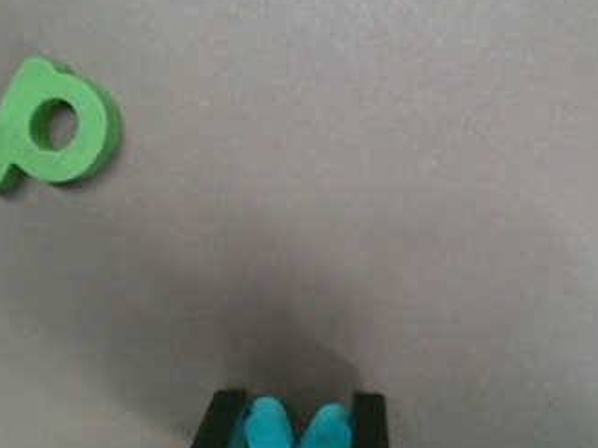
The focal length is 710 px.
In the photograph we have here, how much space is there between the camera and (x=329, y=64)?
0.511 feet

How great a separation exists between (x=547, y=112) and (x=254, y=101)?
66mm

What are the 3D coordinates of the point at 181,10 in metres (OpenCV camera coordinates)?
(-0.026, -0.048, 0.157)

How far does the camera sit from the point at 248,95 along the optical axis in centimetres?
15.9

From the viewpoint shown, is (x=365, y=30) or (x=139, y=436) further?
(x=139, y=436)

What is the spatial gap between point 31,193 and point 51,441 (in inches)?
2.37

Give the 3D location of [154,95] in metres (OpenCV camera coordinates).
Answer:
(-0.033, -0.029, 0.161)

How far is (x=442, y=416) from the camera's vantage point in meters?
0.166

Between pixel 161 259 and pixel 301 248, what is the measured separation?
0.033 metres

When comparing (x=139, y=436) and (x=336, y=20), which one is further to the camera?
(x=139, y=436)

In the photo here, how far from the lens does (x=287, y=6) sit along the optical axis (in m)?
0.155

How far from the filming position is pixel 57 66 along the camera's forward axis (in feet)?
0.516

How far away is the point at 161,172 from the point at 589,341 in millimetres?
106

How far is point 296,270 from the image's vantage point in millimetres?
164

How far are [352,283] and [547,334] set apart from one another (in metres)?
0.046

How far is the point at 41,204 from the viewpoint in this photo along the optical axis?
16.8 centimetres

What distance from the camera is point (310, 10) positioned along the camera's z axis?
154 millimetres

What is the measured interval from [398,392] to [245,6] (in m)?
0.095

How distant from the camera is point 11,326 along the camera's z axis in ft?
0.569

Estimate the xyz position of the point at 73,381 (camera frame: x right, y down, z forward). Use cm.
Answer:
(-5.3, 3.7, 17.4)
